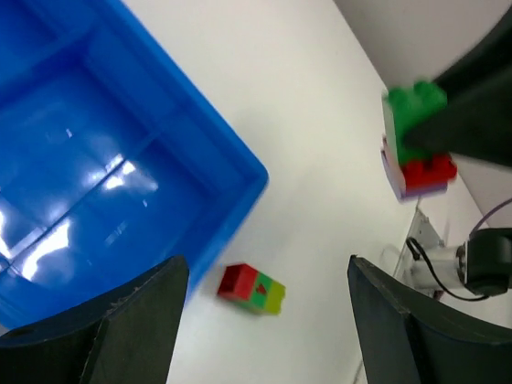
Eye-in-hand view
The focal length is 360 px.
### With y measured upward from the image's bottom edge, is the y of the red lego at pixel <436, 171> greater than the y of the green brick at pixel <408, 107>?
no

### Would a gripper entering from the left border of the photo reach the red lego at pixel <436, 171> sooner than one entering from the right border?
no

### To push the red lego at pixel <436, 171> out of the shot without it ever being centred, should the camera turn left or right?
left

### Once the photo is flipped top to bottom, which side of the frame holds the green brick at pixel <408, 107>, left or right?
right

